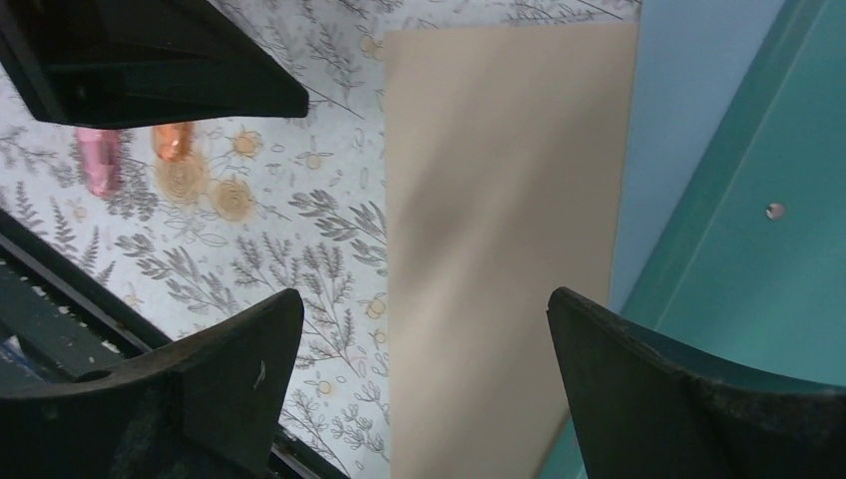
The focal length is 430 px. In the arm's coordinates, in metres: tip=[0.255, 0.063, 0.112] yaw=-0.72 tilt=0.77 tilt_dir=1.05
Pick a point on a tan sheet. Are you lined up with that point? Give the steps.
Tan sheet: pixel (506, 97)
Going straight down, the gripper lands at: (460, 256)
Offset right in the picture ≈ 0.025 m
Offset up in the picture ≈ 0.086 m
Picture right, in the arm's axes = (cos(yaw), sin(yaw)) = (cos(-0.72), sin(-0.72)) = (0.752, -0.659)
Picture up, in the arm's axes = (-sin(yaw), cos(yaw)) = (0.659, 0.752)
Move = offset right * picture right + offset up * picture up = 0.025 * (0.752, -0.659) + 0.086 * (0.659, 0.752) = (0.075, 0.048) m
Target = tip + move = (0.255, 0.063) + (0.075, 0.048) = (0.330, 0.111) m
Distance to move = sqrt(0.075^2 + 0.048^2) = 0.089 m
Lined up (within 0.02 m)? 0.089 >= 0.02, so no
